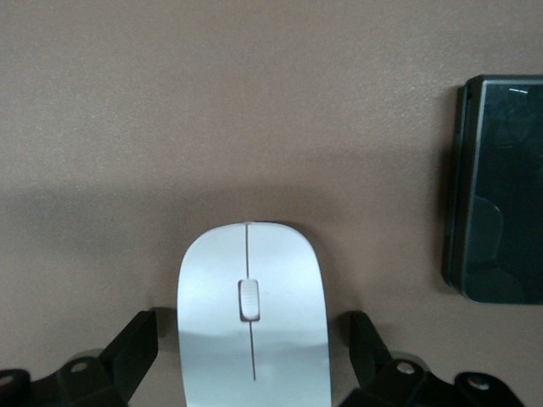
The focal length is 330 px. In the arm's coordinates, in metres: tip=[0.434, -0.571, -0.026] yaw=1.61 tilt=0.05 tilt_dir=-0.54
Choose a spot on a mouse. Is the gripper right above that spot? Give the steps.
Mouse: at (253, 328)
Spot straight below the gripper: (253, 331)
Gap right in the image ≈ 0.005 m
Gap up in the image ≈ 0.024 m
Image right, in the arm's axes = (cos(yaw), sin(yaw)) = (cos(1.61), sin(1.61)) = (-0.039, 0.999)
Image up, in the arm's axes = (-sin(yaw), cos(yaw)) = (-0.999, -0.039)
Move = gap right × image right + gap up × image up = 0.005 × (-0.039, 0.999) + 0.024 × (-0.999, -0.039) = (-0.024, 0.004) m
Target = tip + move = (0.434, -0.571) + (-0.024, 0.004) = (0.410, -0.567) m
Length of the move = √((-0.024)² + 0.004²) = 0.024 m
Lined up (within 0.02 m)? 0.024 ≥ 0.02, so no
